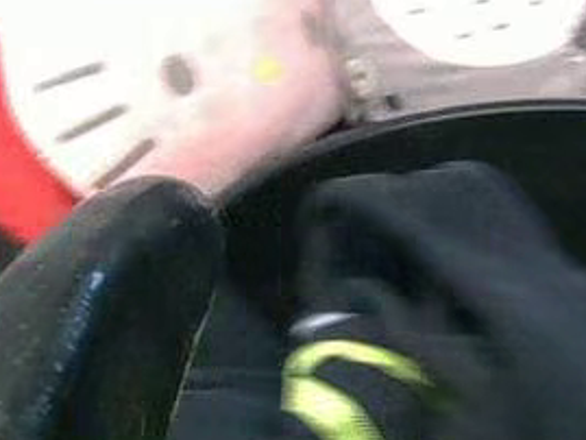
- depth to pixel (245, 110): 93.3 cm
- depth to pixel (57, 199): 94.8 cm
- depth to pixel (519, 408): 16.8 cm
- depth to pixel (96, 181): 88.4 cm
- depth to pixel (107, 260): 7.7 cm
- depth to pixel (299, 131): 99.0 cm
